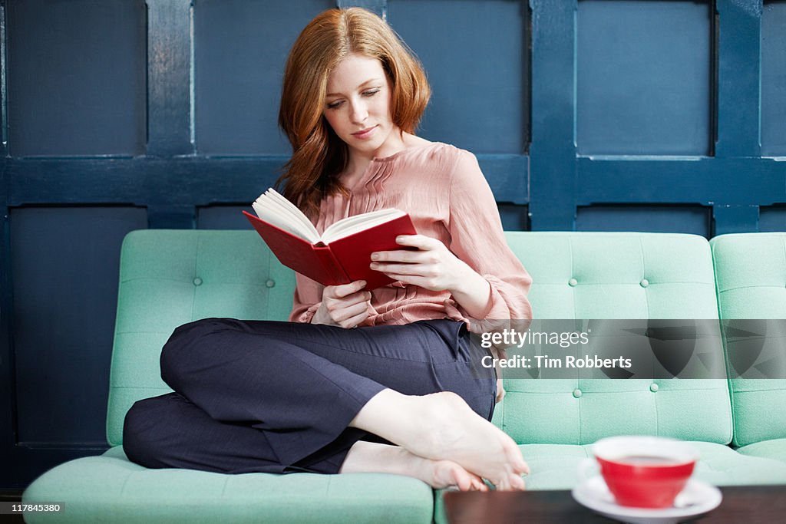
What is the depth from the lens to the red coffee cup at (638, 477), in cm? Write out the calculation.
Edge pixels: (594, 458), (698, 458)
True span across the view ≈ 9.7 cm
Span in pixels = 698 − 594 = 104 px
Focal length ≈ 690 px
Depth = focal length × true span / span in pixels = 690 × 9.7 / 104 = 64.4 cm
